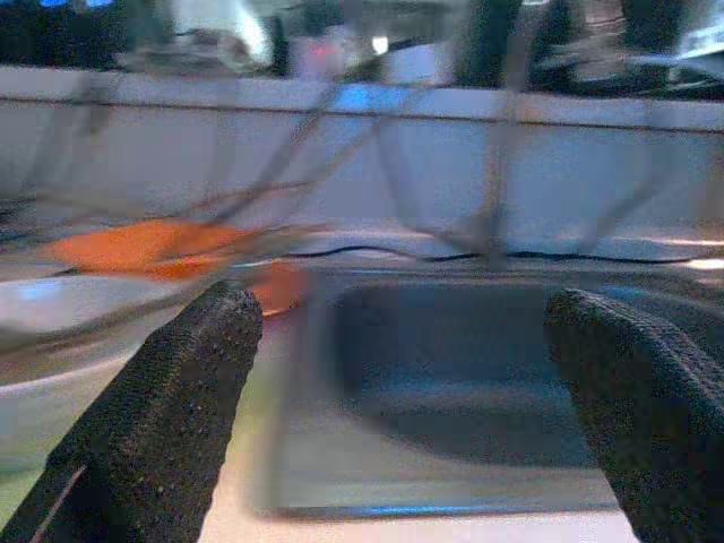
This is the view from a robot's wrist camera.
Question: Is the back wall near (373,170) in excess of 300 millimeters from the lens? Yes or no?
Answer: yes

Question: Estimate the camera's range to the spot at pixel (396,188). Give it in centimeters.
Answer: around 63.1 centimeters

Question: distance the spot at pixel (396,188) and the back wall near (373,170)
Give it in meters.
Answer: around 0.040 meters

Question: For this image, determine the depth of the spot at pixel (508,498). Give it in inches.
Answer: around 8.9 inches

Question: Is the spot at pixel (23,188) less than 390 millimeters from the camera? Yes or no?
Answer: no

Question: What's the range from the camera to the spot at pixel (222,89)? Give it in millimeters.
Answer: around 573 millimeters

